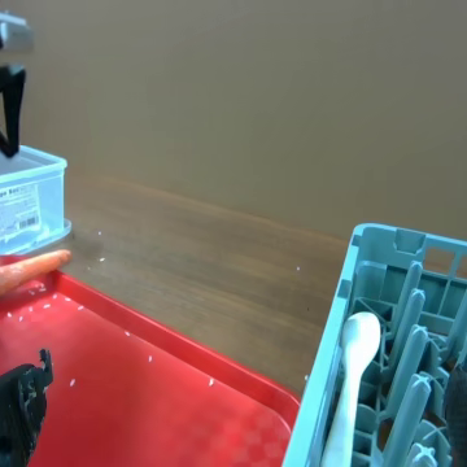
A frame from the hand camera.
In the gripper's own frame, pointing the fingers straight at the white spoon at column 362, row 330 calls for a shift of 89 millimeters right and 132 millimeters down.
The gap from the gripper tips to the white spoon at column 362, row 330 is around 250 millimeters.
